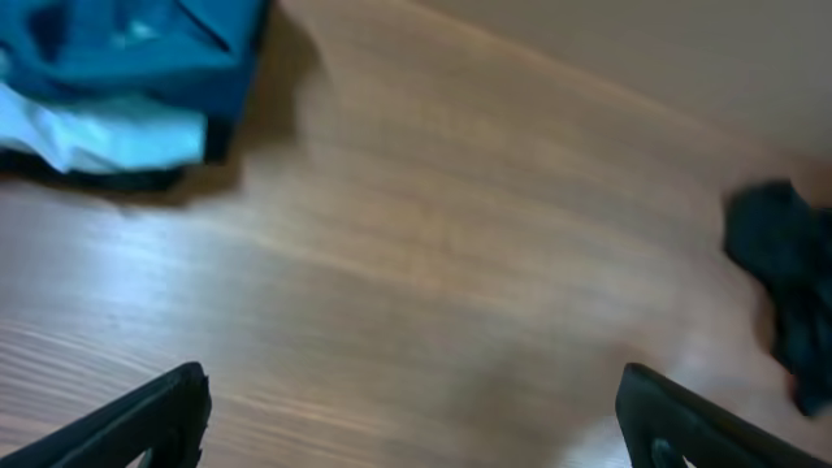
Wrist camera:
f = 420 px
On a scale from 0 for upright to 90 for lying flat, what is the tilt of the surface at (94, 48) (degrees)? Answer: 72
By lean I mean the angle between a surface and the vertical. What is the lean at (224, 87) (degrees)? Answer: 7
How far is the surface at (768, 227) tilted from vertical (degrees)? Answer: 75
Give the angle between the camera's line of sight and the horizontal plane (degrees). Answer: 69
